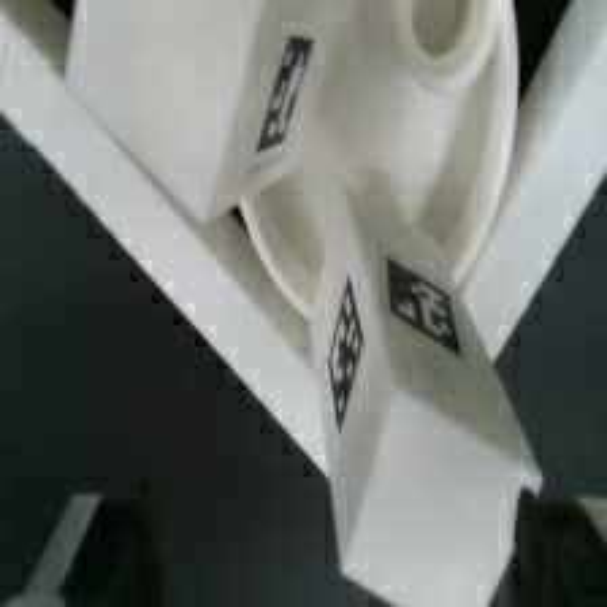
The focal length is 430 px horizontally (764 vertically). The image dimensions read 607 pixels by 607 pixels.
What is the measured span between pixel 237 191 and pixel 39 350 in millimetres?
167

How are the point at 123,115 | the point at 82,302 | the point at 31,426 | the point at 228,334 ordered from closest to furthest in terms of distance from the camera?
the point at 123,115 → the point at 228,334 → the point at 82,302 → the point at 31,426

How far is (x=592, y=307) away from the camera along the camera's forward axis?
0.190 metres

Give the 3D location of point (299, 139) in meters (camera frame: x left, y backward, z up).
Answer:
(0.003, -0.151, 0.032)

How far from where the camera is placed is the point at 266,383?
0.181 metres

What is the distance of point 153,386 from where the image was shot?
0.725ft

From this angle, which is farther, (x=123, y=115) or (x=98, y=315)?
(x=98, y=315)

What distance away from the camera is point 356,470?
0.110 meters

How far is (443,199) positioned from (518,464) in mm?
89

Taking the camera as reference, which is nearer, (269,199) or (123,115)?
(123,115)

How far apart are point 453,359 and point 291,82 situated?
0.061m

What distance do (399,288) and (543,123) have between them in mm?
71

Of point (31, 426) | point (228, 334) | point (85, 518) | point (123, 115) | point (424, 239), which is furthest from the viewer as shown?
point (31, 426)

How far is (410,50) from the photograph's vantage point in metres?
0.146

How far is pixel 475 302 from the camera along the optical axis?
0.162 m

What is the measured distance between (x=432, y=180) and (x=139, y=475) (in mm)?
176

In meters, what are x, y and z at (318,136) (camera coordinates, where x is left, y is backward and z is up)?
(-0.004, -0.176, 0.038)

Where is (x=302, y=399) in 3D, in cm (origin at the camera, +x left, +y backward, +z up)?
(0.2, -18.1, -2.4)

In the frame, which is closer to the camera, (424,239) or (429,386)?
(429,386)

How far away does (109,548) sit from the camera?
0.233 feet

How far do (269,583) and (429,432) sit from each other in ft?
0.571

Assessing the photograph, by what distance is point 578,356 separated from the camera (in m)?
0.196

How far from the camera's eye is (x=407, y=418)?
97 millimetres
